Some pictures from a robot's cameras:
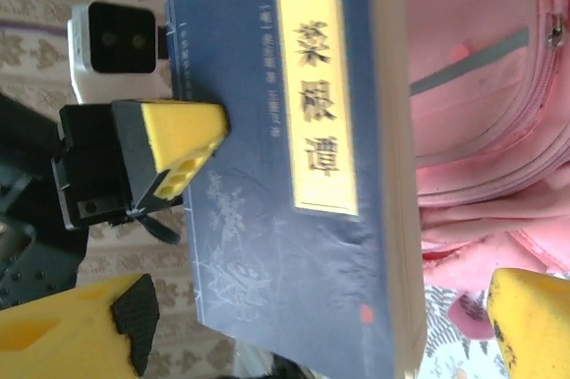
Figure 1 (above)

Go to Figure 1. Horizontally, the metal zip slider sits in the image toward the right.
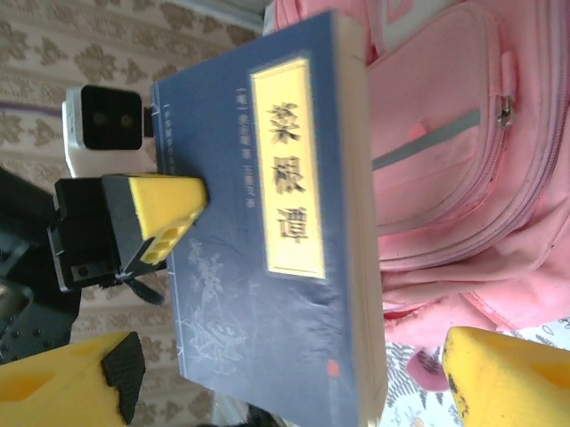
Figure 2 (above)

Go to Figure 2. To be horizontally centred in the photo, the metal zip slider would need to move left.
